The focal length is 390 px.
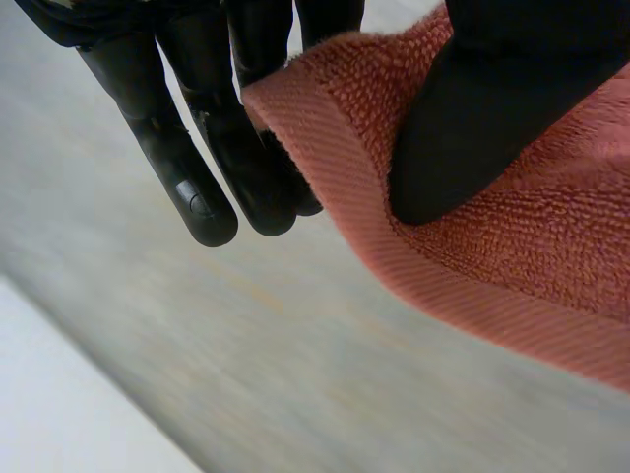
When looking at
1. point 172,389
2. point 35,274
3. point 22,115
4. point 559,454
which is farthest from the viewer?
point 22,115

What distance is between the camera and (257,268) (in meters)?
0.54

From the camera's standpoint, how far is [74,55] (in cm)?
77.5

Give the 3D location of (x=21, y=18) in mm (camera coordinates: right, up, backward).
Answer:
(-654, 492, -853)

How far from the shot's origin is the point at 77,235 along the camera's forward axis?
0.64 meters

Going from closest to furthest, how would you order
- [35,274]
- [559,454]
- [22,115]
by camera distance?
[559,454]
[35,274]
[22,115]

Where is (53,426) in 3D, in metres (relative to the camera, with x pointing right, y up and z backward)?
(-0.379, -0.269, -0.553)

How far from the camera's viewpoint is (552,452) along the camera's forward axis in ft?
1.32

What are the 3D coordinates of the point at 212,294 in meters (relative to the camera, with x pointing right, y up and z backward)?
(-0.148, -0.077, -0.551)

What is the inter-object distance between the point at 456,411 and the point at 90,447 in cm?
49.0

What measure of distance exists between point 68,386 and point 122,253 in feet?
0.68

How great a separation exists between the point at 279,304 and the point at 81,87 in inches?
23.68

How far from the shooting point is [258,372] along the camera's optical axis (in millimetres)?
501

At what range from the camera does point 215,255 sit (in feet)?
1.86

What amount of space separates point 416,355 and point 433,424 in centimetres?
7.7

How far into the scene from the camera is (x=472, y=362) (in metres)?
0.44

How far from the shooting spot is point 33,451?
1.806 feet

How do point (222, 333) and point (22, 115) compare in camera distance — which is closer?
point (222, 333)

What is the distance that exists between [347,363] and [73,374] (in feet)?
1.35

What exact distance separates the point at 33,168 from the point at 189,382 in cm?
51.9

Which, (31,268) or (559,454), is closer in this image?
(559,454)

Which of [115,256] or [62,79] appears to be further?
[62,79]

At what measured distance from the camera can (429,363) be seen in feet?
1.49
